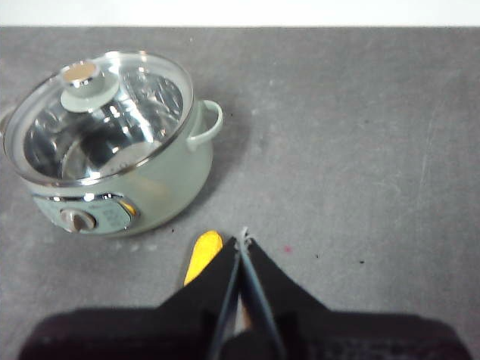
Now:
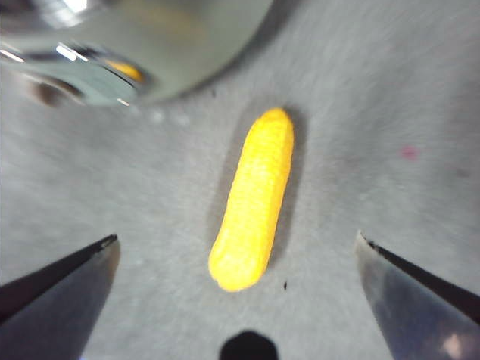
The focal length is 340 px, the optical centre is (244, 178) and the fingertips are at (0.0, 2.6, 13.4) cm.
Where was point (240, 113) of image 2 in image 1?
[189, 239]
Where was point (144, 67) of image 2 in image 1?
[138, 207]
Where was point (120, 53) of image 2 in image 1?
[128, 197]
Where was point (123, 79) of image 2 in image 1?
[127, 212]
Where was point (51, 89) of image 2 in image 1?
[79, 220]
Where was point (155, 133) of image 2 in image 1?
[133, 258]
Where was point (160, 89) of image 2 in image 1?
[143, 223]
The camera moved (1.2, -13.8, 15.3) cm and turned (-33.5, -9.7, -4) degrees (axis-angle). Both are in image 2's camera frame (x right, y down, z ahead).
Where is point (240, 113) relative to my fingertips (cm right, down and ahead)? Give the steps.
In image 1: (189, 239)
Lens distortion: small
Without the rotation = (189, 239) rotated by (33.5, 9.7, 4) degrees = (250, 29)
Parallax in y = 29 - 113 = -84 px
Pixels from centre = 29 - 178 = -149 px
Depth = (focal length * move down - pixels from centre * move ahead) / parallax = (340 * (-13.8) - (-149) * 15.3) / (-84) = (-4692 - (-2279.7)) / (-84) = -2412.3 / (-84) = 28.7 cm
Right of the camera = (x - centre x) * depth / focal length = (240 - 244) * 28.7 / 340 = -0.3 cm
Down from the camera = (y - centre y) * depth / focal length = (113 - 178) * 28.7 / 340 = -5.5 cm
Offset = (right, down, depth) - fingertips = (-0.3, -5.5, 28.7) - (0.0, 2.6, 13.4) = (-0.3, -8.1, 15.3) cm
Between the fingers? no
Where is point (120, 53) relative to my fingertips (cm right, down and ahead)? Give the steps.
In image 1: (128, 197)
Lens distortion: small
Without the rotation = (128, 197) rotated by (33.5, 9.7, 4) degrees = (184, -24)
Parallax in y = -24 - 53 = -77 px
Pixels from centre = -24 - 178 = -202 px
Depth = (focal length * move down - pixels from centre * move ahead) / parallax = (340 * (-13.8) - (-202) * 15.3) / (-77) = (-4692 - (-3090.6)) / (-77) = -1601.4 / (-77) = 20.8 cm
Right of the camera = (x - centre x) * depth / focal length = (120 - 244) * 20.8 / 340 = -7.6 cm
Down from the camera = (y - centre y) * depth / focal length = (53 - 178) * 20.8 / 340 = -7.6 cm
Offset = (right, down, depth) - fingertips = (-7.6, -7.6, 20.8) - (0.0, 2.6, 13.4) = (-7.6, -10.2, 7.4) cm
Between the fingers? no
